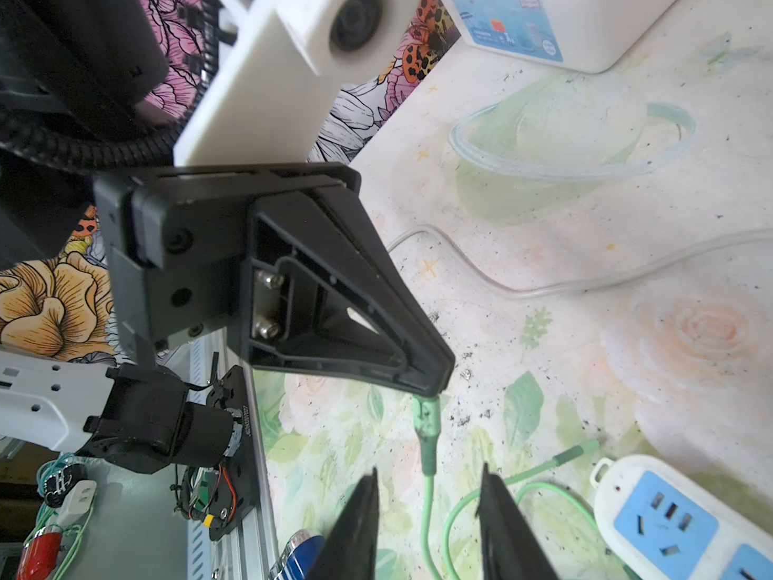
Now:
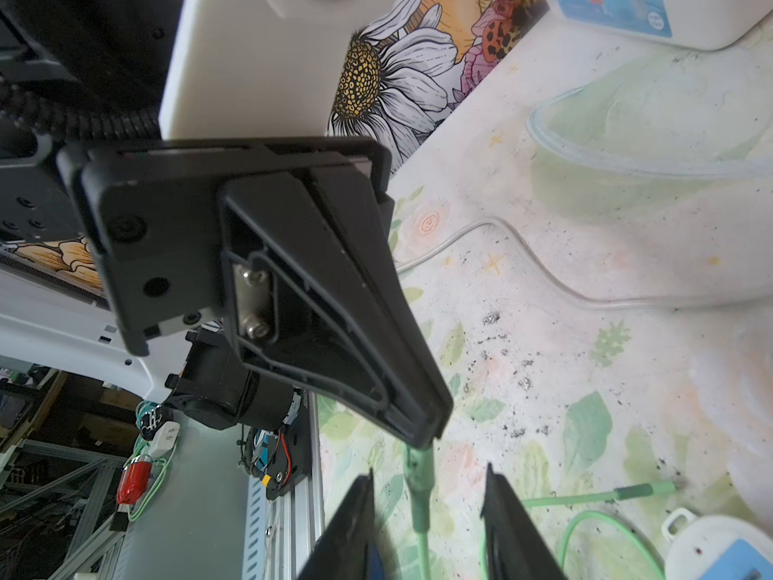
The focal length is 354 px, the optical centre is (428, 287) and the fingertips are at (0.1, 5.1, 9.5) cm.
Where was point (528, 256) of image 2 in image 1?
[460, 257]
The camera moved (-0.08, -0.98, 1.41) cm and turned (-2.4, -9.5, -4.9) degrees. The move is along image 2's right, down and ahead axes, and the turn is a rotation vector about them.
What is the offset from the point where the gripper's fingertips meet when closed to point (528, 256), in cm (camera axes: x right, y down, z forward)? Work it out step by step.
Match in image 1: (460, 257)
Lens distortion: small, but non-square pixels can throw off triangulation
Depth ≈ 33.6 cm
Right of the camera ≈ 9.5 cm
Down from the camera ≈ -2.7 cm
Offset = (right, down, depth) - fingertips = (9.5, -2.7, 33.6) - (0.1, 5.1, 9.5) = (9.4, -7.8, 24.1) cm
If I closed now, would that point be between the fingertips? no
